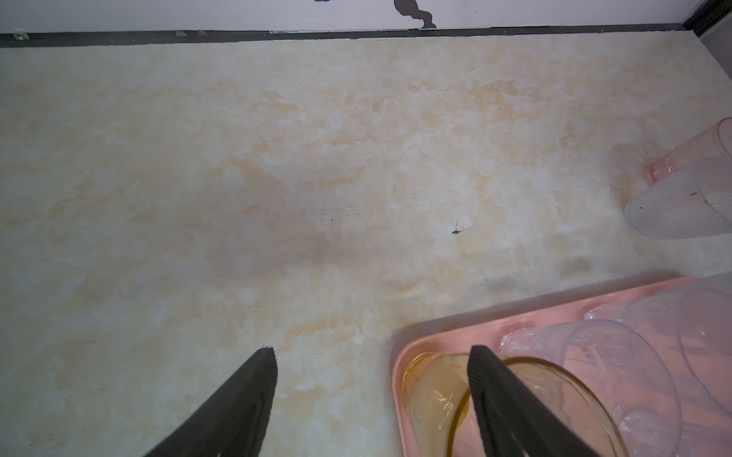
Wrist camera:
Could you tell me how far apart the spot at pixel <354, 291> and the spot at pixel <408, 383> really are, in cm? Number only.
9.0
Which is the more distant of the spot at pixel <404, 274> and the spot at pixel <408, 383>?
spot at pixel <404, 274>
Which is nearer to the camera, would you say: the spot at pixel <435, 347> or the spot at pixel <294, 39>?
spot at pixel <435, 347>
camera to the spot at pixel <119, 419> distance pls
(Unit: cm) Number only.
20.6
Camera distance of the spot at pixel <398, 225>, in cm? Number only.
28.7
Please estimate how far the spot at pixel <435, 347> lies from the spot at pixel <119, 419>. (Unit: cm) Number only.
27.1
